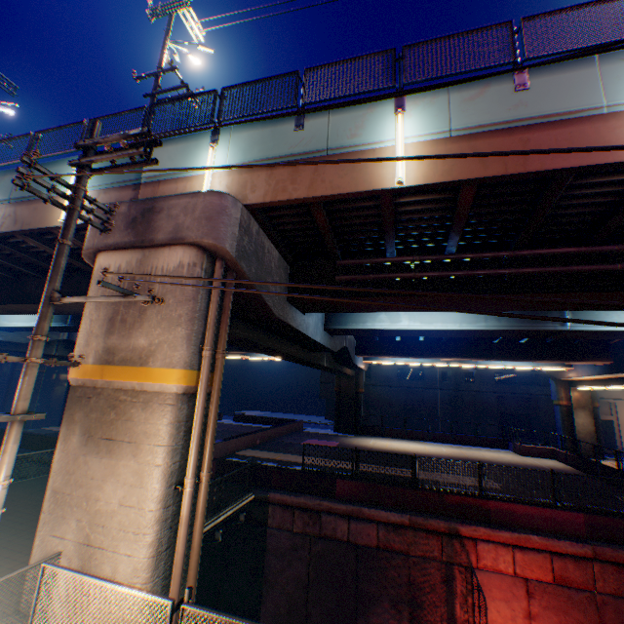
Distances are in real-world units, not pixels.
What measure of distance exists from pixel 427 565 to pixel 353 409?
74.5ft

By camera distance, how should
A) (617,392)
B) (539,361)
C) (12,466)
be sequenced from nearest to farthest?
(12,466) < (539,361) < (617,392)

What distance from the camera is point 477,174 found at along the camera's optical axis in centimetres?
654

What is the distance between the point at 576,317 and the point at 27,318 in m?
32.4

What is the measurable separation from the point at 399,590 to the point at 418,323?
1068 centimetres

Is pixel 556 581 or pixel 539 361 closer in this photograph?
pixel 556 581

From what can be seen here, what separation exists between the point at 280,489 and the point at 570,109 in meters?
16.1

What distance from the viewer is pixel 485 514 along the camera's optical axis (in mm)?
12016

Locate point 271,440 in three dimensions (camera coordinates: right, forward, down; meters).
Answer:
(-3.55, 27.36, 11.24)

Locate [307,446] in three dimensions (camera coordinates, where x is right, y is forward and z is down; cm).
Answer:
(-36, 2567, 1103)

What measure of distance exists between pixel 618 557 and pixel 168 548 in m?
14.3

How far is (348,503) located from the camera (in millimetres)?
13109

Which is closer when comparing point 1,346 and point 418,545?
point 418,545

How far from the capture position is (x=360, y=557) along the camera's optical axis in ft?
41.5

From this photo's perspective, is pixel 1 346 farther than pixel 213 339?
Yes

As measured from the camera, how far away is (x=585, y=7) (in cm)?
661

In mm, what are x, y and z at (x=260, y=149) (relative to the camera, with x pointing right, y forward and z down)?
(-1355, 8258, -4297)

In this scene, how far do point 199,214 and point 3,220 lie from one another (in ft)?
28.5

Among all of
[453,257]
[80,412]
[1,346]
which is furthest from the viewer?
[1,346]

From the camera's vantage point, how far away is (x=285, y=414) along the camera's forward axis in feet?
178

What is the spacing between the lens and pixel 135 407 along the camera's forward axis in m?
6.62

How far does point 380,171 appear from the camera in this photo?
282 inches

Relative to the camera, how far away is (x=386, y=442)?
30.1 metres
